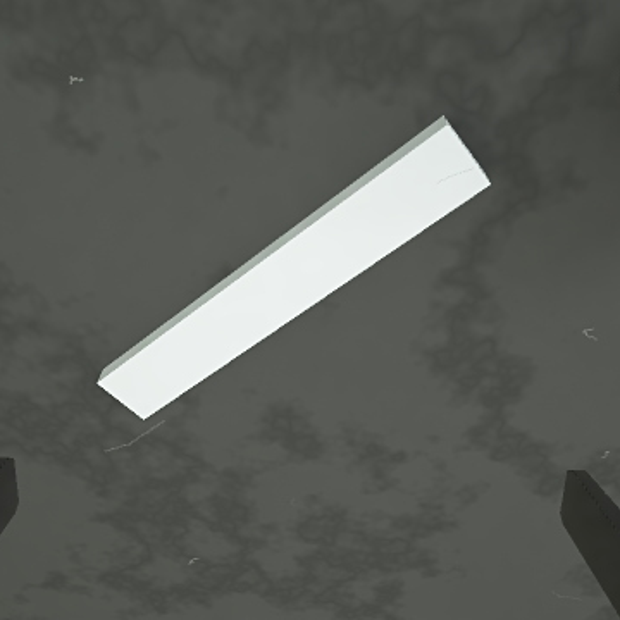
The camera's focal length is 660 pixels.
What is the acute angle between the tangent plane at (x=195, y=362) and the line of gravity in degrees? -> Approximately 90 degrees.
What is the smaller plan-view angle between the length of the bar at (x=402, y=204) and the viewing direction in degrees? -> Approximately 49 degrees.
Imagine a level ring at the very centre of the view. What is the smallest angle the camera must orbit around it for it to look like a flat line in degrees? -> Approximately 56 degrees.
